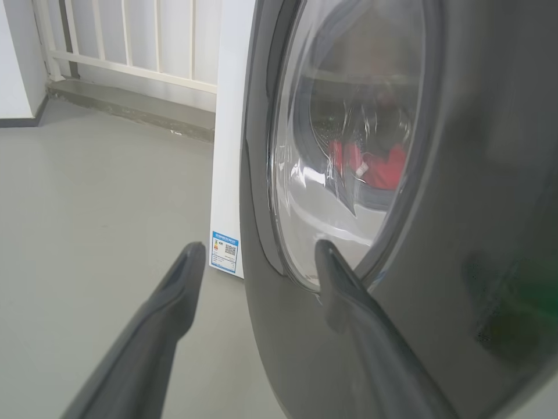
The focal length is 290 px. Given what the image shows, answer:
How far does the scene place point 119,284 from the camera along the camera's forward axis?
2.062 feet

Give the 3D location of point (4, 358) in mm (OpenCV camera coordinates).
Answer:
(-492, 269, 459)

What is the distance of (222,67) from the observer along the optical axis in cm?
42.8

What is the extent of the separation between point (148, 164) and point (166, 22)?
1.796 ft

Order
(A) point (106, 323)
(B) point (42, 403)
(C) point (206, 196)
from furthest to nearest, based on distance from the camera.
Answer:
(C) point (206, 196), (A) point (106, 323), (B) point (42, 403)

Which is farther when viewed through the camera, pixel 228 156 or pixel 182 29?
pixel 182 29

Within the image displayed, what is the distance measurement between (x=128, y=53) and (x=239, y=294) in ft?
3.603

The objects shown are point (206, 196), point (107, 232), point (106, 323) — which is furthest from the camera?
point (206, 196)

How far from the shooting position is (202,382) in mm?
495

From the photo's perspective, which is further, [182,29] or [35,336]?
[182,29]

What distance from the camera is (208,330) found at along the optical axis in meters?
0.580

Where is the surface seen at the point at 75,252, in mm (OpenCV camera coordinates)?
(-517, 110, 683)

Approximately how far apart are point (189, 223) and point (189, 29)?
2.447 feet

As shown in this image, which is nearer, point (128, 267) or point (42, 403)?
point (42, 403)

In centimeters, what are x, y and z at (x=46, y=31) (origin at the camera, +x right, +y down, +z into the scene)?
(-102.2, -78.6, 111.5)

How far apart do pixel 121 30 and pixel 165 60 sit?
0.700 ft

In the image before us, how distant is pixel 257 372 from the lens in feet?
1.726

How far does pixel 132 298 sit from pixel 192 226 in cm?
27.2

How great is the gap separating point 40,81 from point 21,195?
699 mm

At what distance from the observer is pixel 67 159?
102.7 cm

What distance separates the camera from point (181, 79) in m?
1.113

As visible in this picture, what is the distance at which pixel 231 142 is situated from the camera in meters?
0.489

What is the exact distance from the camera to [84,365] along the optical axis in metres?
0.476
